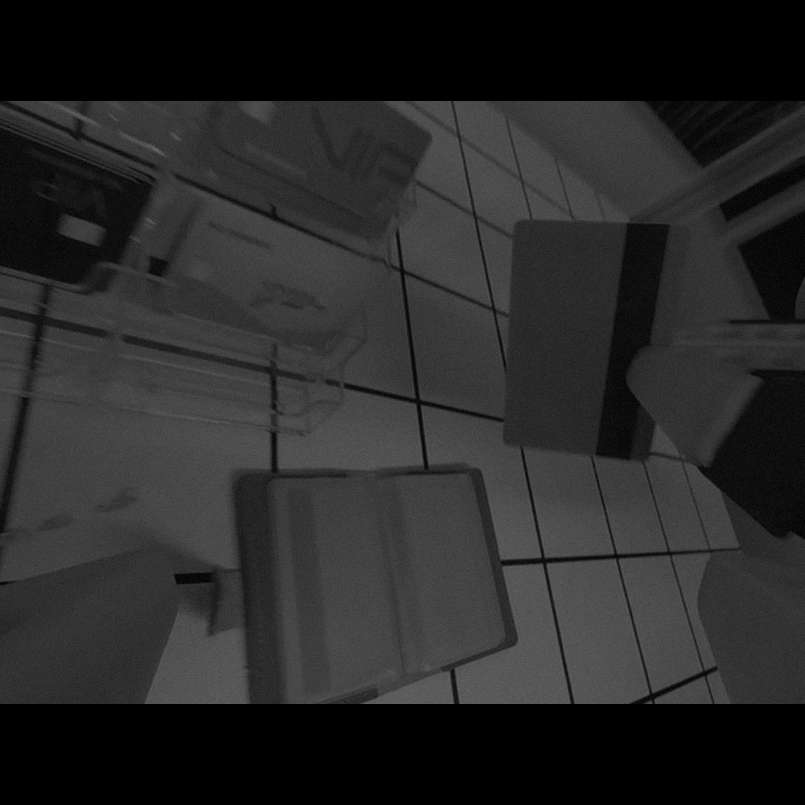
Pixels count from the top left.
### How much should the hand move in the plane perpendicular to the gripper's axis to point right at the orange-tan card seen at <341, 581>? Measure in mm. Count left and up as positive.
(43, -119)

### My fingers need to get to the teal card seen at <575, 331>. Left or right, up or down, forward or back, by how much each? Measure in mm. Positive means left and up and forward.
(-47, 8, 100)

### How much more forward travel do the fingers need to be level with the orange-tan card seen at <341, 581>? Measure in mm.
110

